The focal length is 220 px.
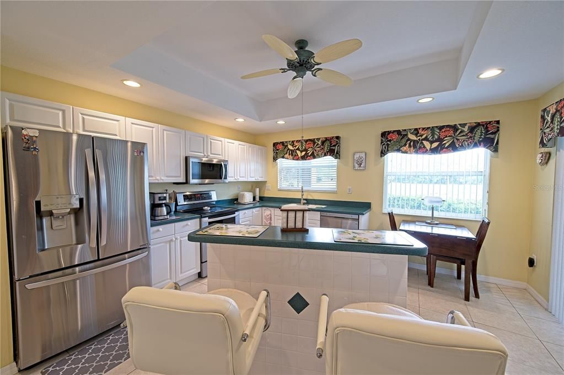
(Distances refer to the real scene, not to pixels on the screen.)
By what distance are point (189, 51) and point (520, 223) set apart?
14.8 ft

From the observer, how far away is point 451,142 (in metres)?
3.09

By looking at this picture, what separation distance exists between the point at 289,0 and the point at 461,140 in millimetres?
2936

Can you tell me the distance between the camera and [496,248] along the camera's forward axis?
2943 millimetres

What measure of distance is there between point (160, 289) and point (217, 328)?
0.27m

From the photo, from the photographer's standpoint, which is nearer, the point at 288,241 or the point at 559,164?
the point at 288,241

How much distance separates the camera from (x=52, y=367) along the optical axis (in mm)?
1701

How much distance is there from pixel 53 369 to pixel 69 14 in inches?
100

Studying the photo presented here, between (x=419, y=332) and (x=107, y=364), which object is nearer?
(x=419, y=332)

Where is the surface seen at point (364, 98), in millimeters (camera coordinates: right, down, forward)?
(1100, -1185, 2893)

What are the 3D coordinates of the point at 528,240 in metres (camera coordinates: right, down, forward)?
(3.16, 0.68, 2.77)

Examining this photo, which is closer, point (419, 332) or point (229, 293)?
point (419, 332)

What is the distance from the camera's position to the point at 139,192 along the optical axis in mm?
2279

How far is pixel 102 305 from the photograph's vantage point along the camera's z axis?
1998 millimetres

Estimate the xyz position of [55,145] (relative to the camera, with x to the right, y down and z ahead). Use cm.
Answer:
(-181, -34, 173)

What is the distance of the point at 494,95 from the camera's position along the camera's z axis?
102 inches

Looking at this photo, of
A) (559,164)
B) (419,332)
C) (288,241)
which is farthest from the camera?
(559,164)

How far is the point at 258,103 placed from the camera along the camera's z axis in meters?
3.71

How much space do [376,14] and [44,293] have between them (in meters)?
3.42

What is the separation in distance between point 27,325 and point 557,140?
511 cm

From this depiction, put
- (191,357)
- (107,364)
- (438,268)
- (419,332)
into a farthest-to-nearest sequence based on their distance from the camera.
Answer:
(438,268), (107,364), (191,357), (419,332)

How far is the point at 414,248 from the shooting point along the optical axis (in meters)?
1.25

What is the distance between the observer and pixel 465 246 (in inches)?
101
